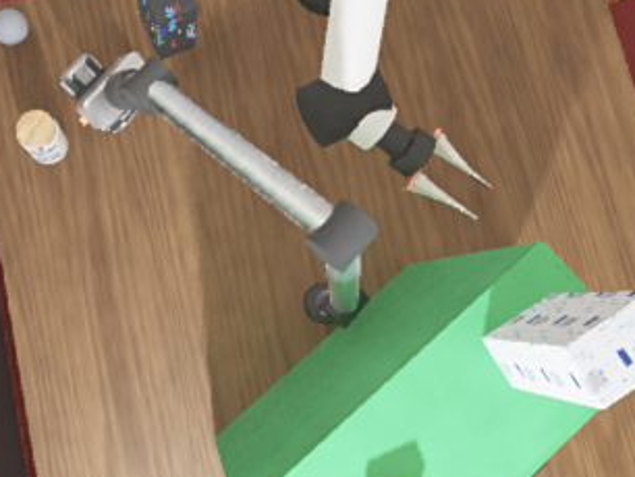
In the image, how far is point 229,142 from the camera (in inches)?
31.83

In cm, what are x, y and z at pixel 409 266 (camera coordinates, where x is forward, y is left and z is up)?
(125.4, -15.1, -4.5)

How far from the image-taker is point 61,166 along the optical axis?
1.17m

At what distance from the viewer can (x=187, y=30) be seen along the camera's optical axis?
1.14m

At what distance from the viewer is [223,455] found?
3.409ft

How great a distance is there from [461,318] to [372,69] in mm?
419

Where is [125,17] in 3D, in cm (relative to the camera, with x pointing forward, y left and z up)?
(121.6, 34.1, 39.5)

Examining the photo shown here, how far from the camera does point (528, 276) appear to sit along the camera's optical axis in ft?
2.74

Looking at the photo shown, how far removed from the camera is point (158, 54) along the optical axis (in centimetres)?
120.5

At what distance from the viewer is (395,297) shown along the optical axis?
1124 mm

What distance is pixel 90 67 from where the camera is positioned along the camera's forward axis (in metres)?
1.05

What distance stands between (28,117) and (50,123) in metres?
0.04
